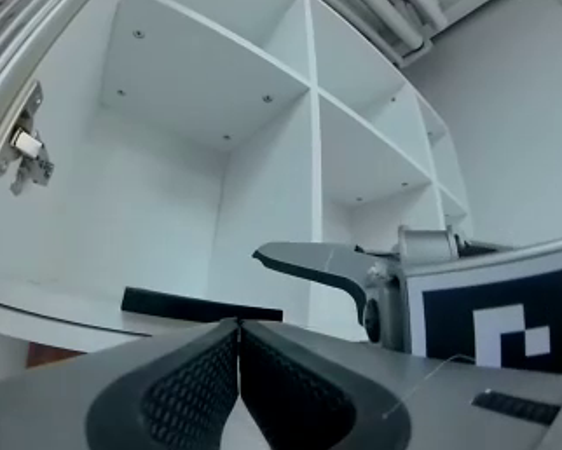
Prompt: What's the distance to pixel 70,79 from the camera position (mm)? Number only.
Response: 176

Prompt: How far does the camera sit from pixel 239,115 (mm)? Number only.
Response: 419

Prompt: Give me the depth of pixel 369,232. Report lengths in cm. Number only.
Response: 71.6

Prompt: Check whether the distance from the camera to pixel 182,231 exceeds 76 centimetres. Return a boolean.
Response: False

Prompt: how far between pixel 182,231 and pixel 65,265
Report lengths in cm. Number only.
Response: 20.1

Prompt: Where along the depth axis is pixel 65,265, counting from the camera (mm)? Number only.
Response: 314

